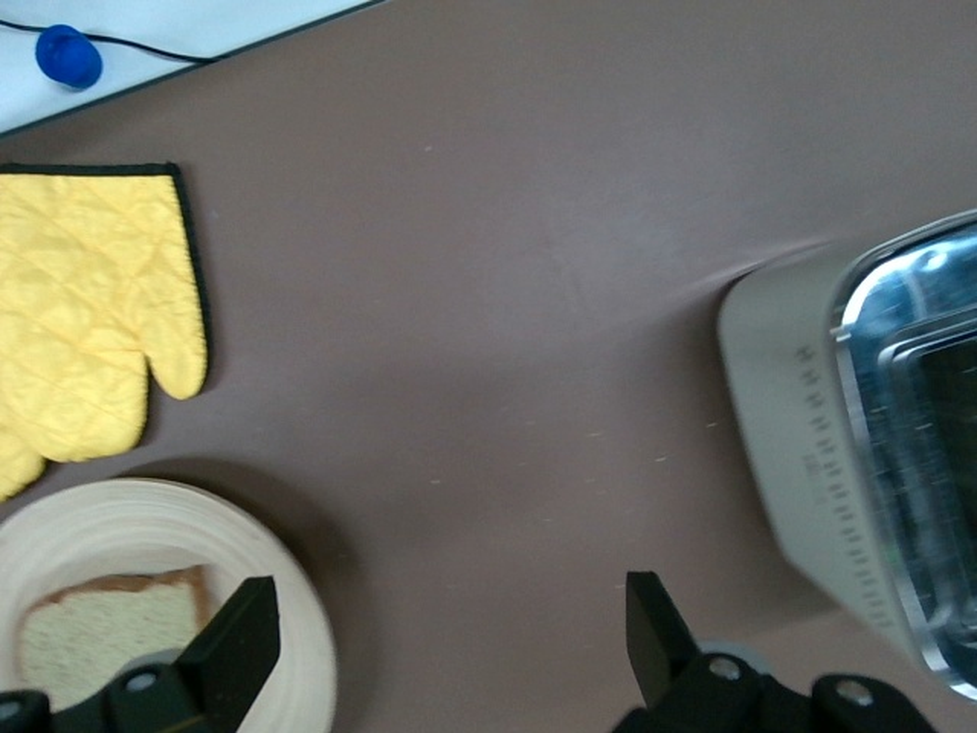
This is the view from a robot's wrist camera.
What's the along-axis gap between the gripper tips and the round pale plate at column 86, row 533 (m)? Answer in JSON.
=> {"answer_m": 0.280}
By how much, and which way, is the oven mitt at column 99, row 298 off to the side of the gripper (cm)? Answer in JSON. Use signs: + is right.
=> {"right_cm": -28.9}
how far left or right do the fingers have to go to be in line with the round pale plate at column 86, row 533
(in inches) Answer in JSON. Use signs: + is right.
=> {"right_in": -11.8}
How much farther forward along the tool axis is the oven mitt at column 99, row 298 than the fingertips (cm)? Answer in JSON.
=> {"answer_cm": 30.2}
